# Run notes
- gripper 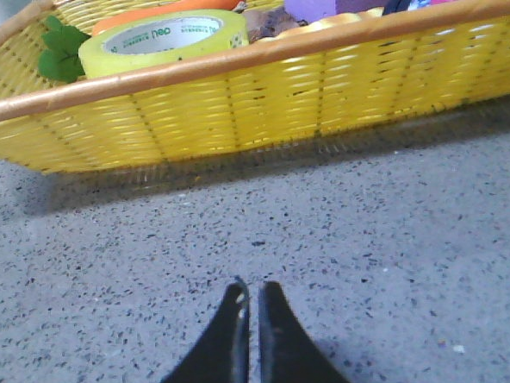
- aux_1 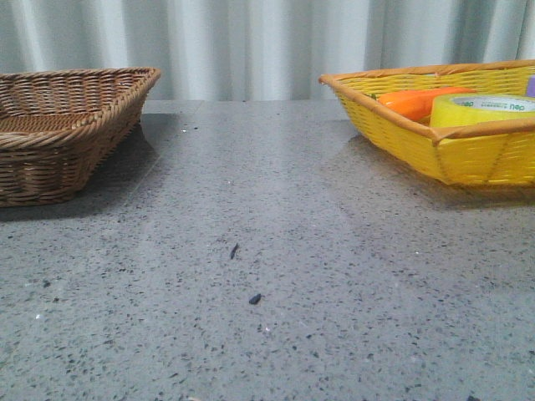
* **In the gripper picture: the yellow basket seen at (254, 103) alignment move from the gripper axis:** right by 0.004 meters, up by 0.041 meters
